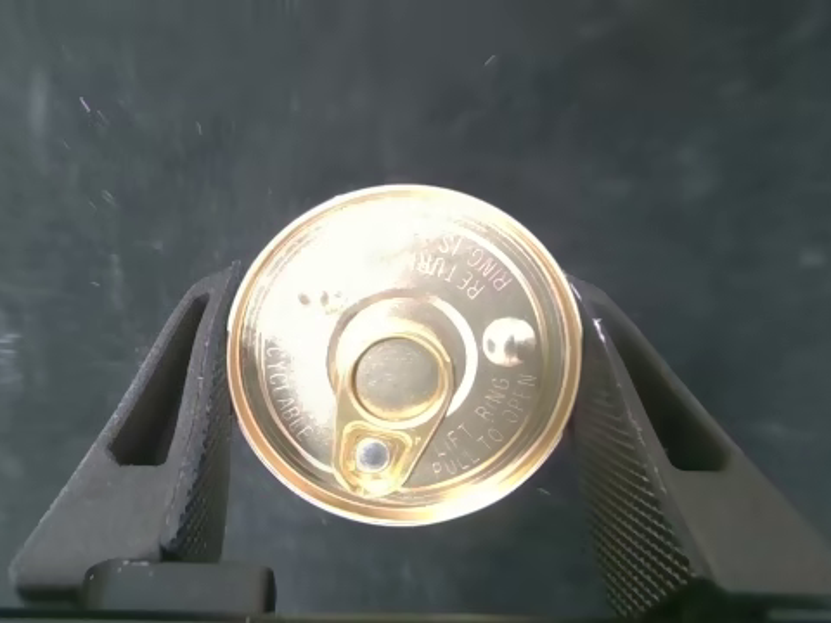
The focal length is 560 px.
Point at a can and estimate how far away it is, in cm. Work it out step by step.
Location: (400, 378)
Opposite edges: (227, 355), (579, 355)
Span in the image = 579 - 227 = 352 px
Physical span: about 6.6 cm
Depth = focal length * physical span / span in the image = 560 * 6.6 / 352 = 10.5 cm
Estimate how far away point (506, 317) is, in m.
0.103
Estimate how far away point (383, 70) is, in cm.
14.2
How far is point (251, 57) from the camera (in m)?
0.141
